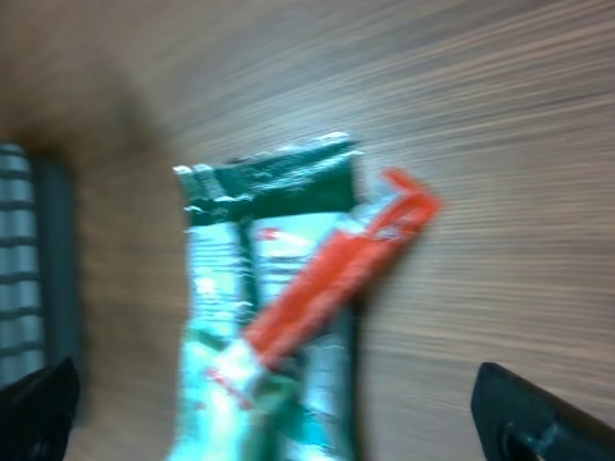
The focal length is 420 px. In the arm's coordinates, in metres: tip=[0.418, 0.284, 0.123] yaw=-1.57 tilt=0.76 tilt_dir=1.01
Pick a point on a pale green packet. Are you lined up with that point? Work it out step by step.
Pale green packet: at (269, 200)
Going straight down, the gripper lands at: (452, 291)
Error right in the picture ≈ -0.108 m
Error up in the picture ≈ 0.044 m
Picture right, in the arm's axes = (cos(yaw), sin(yaw)) = (cos(-1.57), sin(-1.57)) = (0.001, -1.000)
Picture up, in the arm's axes = (-sin(yaw), cos(yaw)) = (1.000, 0.001)
Move = error right × picture right + error up × picture up = -0.108 × (0.001, -1.000) + 0.044 × (1.000, 0.001) = (0.044, 0.108) m
Goal = tip + move = (0.418, 0.284) + (0.044, 0.108) = (0.462, 0.392) m
Length of the move = √(0.044² + 0.108²) = 0.117 m
Lined up (within 0.02 m)? 0.117 ≥ 0.02, so no
